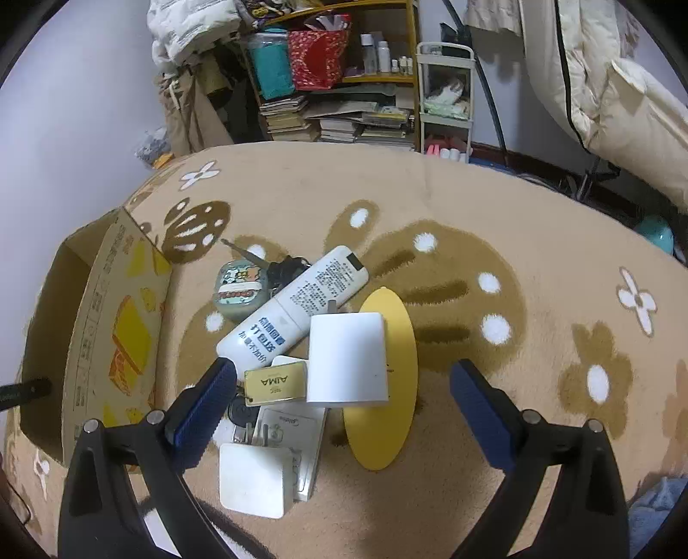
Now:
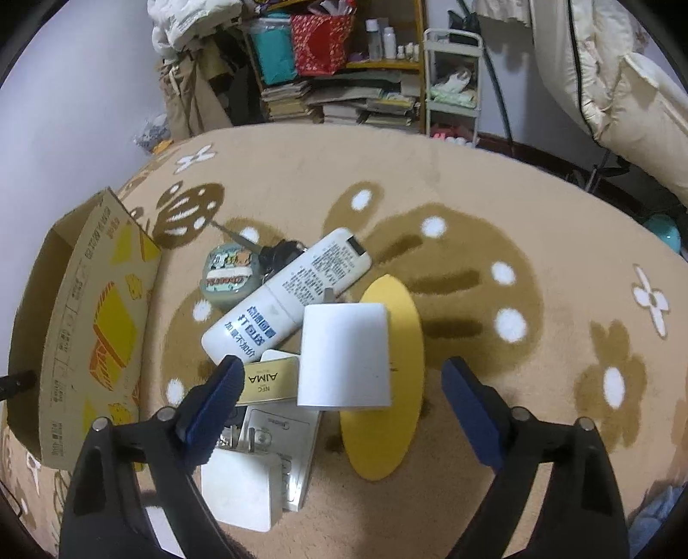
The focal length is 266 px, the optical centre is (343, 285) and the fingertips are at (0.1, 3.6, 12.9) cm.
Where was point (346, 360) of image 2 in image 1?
[349, 363]
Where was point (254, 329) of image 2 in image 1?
[266, 337]
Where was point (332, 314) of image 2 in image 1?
[336, 323]
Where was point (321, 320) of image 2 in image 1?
[326, 329]
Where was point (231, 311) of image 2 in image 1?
[243, 321]
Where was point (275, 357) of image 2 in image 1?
[285, 361]
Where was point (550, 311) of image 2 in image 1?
[533, 316]
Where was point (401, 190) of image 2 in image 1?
[395, 208]
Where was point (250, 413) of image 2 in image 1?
[263, 411]
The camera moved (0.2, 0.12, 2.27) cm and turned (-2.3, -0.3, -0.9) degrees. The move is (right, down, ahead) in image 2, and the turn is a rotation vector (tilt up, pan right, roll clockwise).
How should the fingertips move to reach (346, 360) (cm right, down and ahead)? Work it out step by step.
Same point in image 1: (349, 363)
Lens distortion: small
With the camera's turn undone = (349, 363) rotated by (2.3, 0.3, 0.9) degrees = (349, 352)
Shift in y = 352 − 360 = -8 px, too small to triangulate
Depth ≈ 13.6 cm
Right of the camera = (x − centre x) × depth ÷ focal length = (346 − 343) × 13.6 ÷ 266 = 0.2 cm
Down from the camera = (y − centre y) × depth ÷ focal length = (360 − 285) × 13.6 ÷ 266 = 3.8 cm
From the fingertips = (right, down, depth) − fingertips = (0.2, 3.8, 13.6) − (0.1, 3.6, 12.9) = (0.1, 0.2, 0.7) cm
Between the fingers? maybe
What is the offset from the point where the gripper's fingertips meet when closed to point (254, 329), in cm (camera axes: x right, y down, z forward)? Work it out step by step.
Same point in image 1: (266, 337)
Lens distortion: small
With the camera's turn undone = (266, 337) rotated by (2.3, 0.3, 0.9) degrees = (267, 325)
Shift in x = 267 − 254 = 13 px
Pixels from centre = 267 − 343 = -76 px
Depth = (focal length × move right − pixels from centre × move ahead) ÷ shift = (266 × 0.2 − (-76) × 2.27) ÷ 13 = (53.2 − (-172.52)) ÷ 13 = 225.72 ÷ 13 = 17.4 cm
Right of the camera ≈ -6.1 cm
Down from the camera ≈ 3.0 cm
From the fingertips = (right, down, depth) − fingertips = (-6.1, 3.0, 17.4) − (0.1, 3.6, 12.9) = (-6.2, -0.6, 4.5) cm
Between the fingers? no
